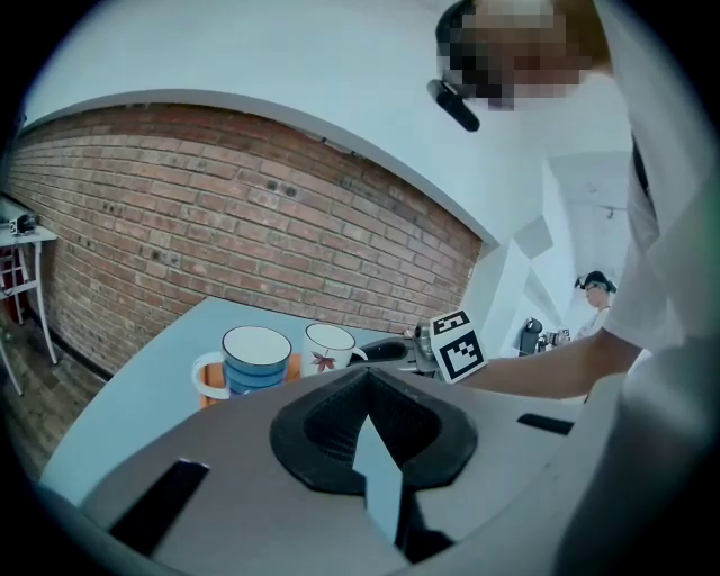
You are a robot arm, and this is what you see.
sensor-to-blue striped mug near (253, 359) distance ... 5.5 inches
